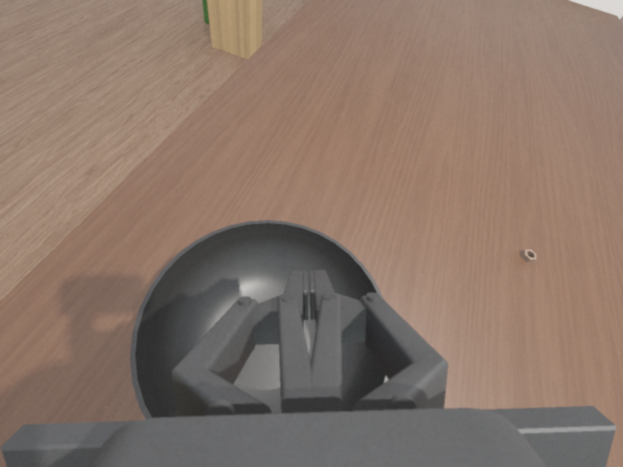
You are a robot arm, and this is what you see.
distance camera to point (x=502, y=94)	55.3 centimeters
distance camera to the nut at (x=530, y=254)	35.6 centimeters
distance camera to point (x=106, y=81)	139.3 centimeters
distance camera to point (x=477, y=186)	41.0 centimeters
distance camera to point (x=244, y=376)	24.2 centimeters
